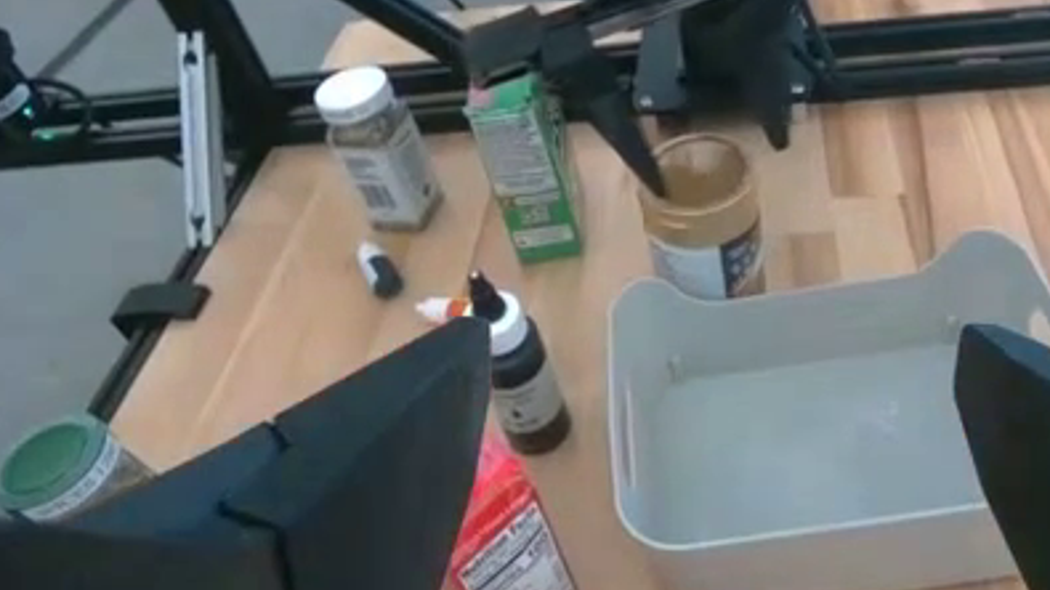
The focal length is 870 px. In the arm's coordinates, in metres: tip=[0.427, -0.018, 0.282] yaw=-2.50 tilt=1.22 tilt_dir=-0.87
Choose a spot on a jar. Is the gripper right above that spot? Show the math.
Jar: pixel (705, 219)
Spot straight below the gripper: below the picture
Offset right in the picture: about -0.016 m
Offset up in the picture: about 0.232 m
Picture right, in the arm's axes = (cos(yaw), sin(yaw)) = (cos(-2.50), sin(-2.50)) = (-0.801, -0.598)
Picture up, in the arm's axes = (-sin(yaw), cos(yaw)) = (0.598, -0.801)
Move = offset right * picture right + offset up * picture up = -0.016 * (-0.801, -0.598) + 0.232 * (0.598, -0.801) = (0.152, -0.176) m
Target = tip + move = (0.427, -0.018) + (0.152, -0.176) = (0.579, -0.194) m
Length of the move = sqrt(0.152^2 + (-0.176)^2) = 0.233 m
Lined up (within 0.02 m)? 0.233 >= 0.02, so no
